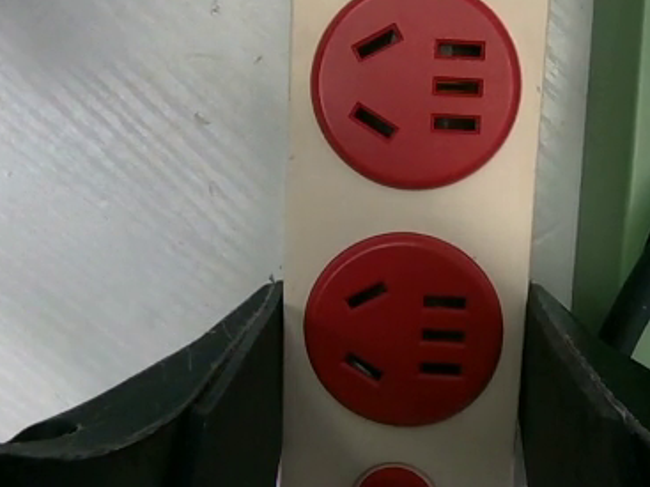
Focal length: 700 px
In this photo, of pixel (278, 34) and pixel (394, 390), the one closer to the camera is pixel (394, 390).
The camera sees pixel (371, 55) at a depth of 119 mm.
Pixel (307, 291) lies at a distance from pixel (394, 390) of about 24 mm.
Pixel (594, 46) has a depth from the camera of 142 mm.
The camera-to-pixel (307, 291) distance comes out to 131 mm.
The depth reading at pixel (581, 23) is 144 mm.
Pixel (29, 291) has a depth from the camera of 164 mm.
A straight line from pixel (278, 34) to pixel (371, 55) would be 37 mm long.
